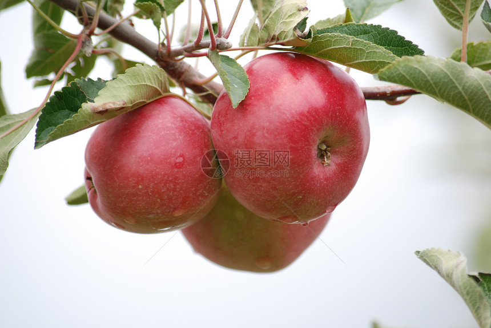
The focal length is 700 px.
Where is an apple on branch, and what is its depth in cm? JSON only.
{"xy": [292, 137], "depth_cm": 31.5}
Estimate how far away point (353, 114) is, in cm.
33.0
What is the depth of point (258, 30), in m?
0.34
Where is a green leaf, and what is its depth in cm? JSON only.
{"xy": [108, 101], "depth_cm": 31.7}
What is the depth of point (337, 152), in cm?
33.8
